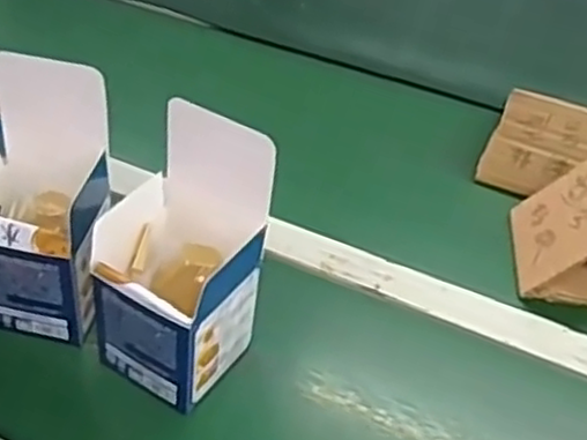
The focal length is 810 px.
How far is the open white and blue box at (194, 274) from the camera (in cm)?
53.7
